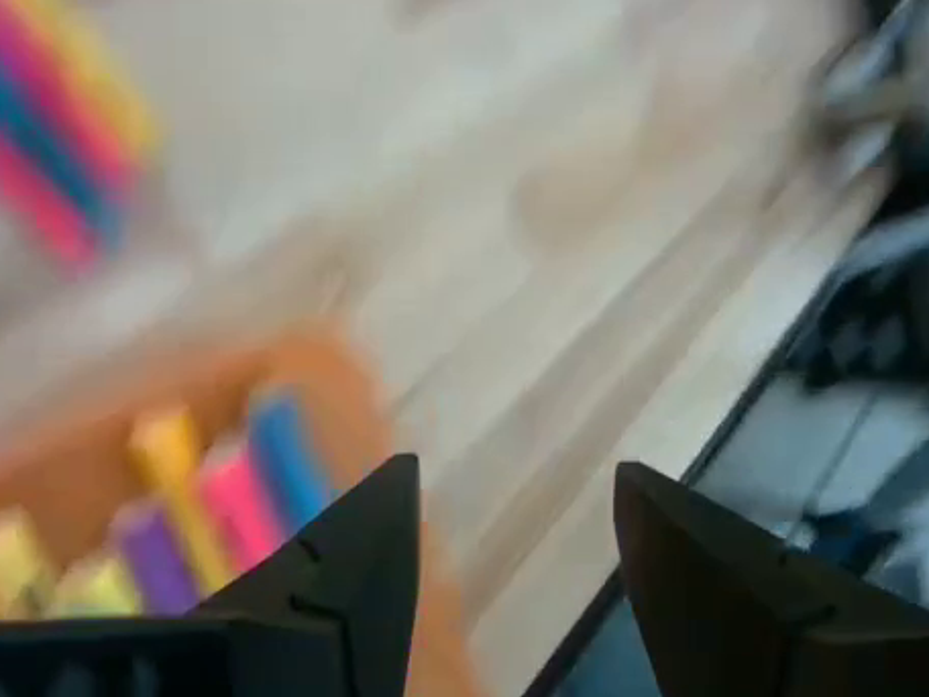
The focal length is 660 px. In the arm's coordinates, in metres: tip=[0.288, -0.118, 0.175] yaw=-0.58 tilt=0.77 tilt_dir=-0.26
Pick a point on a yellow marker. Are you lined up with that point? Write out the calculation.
Yellow marker: pixel (1, 551)
Spot straight below the gripper: (175, 385)
Error right in the picture ~ -0.057 m
Error up in the picture ~ -0.041 m
Picture right, in the arm's axes = (cos(yaw), sin(yaw)) = (cos(-0.58), sin(-0.58)) = (0.836, -0.548)
Picture up, in the arm's axes = (-sin(yaw), cos(yaw)) = (0.548, 0.836)
Move = error right * picture right + error up * picture up = -0.057 * (0.836, -0.548) + (-0.041) * (0.548, 0.836) = (-0.070, -0.003) m
New position = tip + move = (0.288, -0.118) + (-0.070, -0.003) = (0.218, -0.121) m
Length of the move = sqrt((-0.070)**2 + (-0.003)**2) = 0.070 m
Lined up (within 0.02 m)? 0.070 >= 0.02, so no
